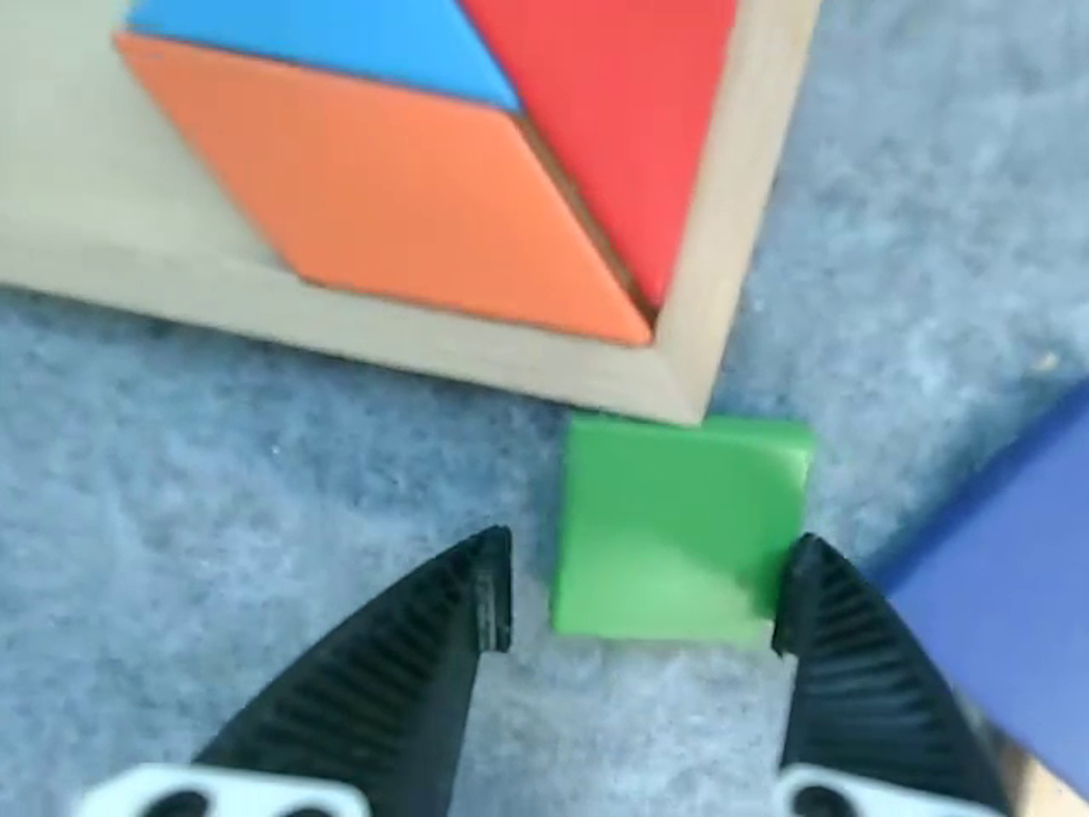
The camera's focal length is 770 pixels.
The green square at pixel (683, 518) lies at a distance from the orange parallelogram at pixel (392, 191) of about 59 millimetres.
The distance from the camera to the red triangle at pixel (615, 77) comes out to 91 millimetres.
Looking through the camera, the blue triangle at pixel (417, 43) is about 90 millimetres away.
The true width of the green square at pixel (683, 518) is 34 millimetres.
